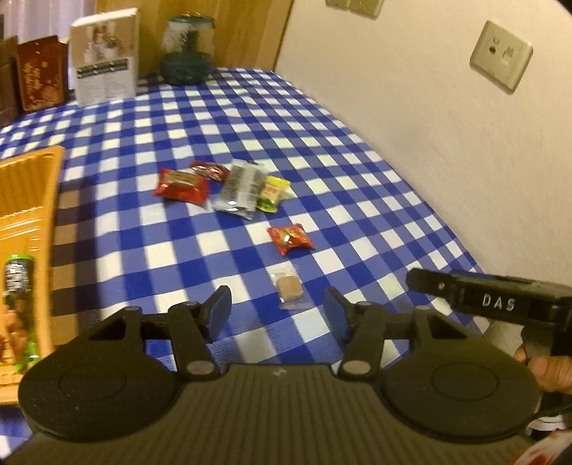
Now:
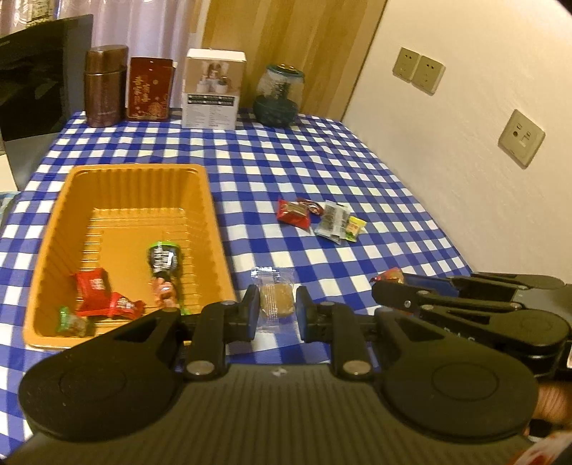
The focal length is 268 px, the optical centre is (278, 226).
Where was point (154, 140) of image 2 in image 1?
[45, 128]
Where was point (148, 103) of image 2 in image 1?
[41, 89]
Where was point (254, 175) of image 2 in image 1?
[144, 144]
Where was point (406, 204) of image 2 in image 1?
[356, 153]
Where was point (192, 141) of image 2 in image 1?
[83, 120]
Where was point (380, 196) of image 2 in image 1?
[318, 146]
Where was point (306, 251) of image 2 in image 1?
[198, 237]
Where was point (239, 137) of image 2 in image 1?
[139, 103]
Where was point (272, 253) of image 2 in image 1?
[148, 247]
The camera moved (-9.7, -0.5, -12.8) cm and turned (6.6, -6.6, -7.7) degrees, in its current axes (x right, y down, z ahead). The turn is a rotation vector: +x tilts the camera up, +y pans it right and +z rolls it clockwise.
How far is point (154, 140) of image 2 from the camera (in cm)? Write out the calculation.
In image 1: (45, 128)
Lens distortion: too large to triangulate
Depth by eye ≈ 52.3 cm
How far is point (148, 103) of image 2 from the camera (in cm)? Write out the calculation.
In image 1: (41, 89)
Lens distortion: too large to triangulate
Depth by eye ≈ 54.2 cm
